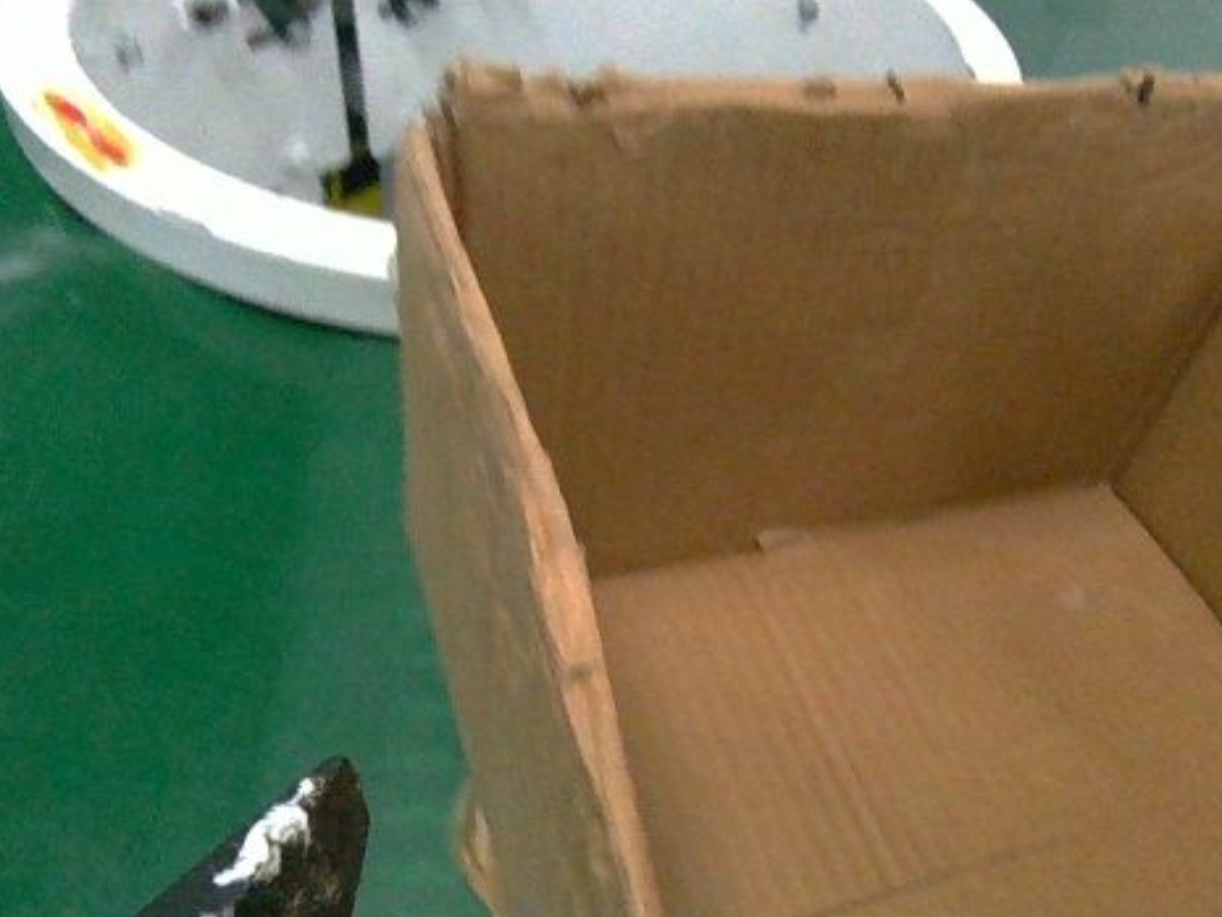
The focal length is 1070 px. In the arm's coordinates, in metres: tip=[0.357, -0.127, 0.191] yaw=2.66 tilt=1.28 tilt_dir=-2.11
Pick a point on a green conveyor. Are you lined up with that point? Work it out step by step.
Green conveyor: pixel (95, 555)
Where the gripper would land if lowered straight down: below the image
Gap right in the image ≈ -0.202 m
Gap up in the image ≈ 0.215 m
Image right, in the arm's axes = (cos(yaw), sin(yaw)) = (cos(2.66), sin(2.66)) = (-0.886, 0.463)
Image up, in the arm's axes = (-sin(yaw), cos(yaw)) = (-0.463, -0.886)
Move = gap right × image right + gap up × image up = -0.202 × (-0.886, 0.463) + 0.215 × (-0.463, -0.886) = (0.079, -0.284) m
Target = tip + move = (0.357, -0.127) + (0.079, -0.284) = (0.436, -0.411) m
Length of the move = √(0.079² + (-0.284)²) = 0.295 m
Lined up (within 0.02 m)? 0.295 ≥ 0.02, so no
